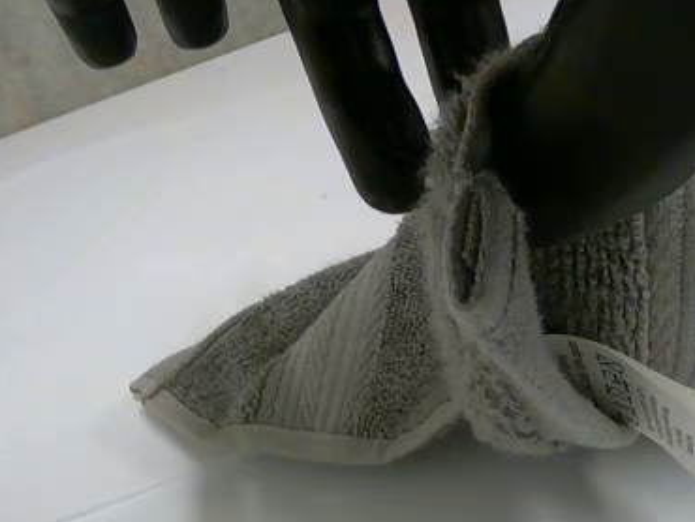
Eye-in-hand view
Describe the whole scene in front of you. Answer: My black fingers are at the top and right of the view, around a bunched-up grey cloth with a ribbed, woven band and a pale hem. A white tag with printed text sticks out of the cloth on the right. Below is a smooth white surface, with a strip of mottled grey-beige beyond its edge at the upper left.
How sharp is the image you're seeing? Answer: Slightly soft and grainy
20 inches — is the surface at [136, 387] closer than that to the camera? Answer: Yes
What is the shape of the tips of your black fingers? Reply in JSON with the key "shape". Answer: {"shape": "rounded"}
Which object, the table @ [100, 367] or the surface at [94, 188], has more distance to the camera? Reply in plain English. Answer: Comparing how far the table @ [100, 367] and the surface at [94, 188] are from the camera, the farther is the surface at [94, 188].
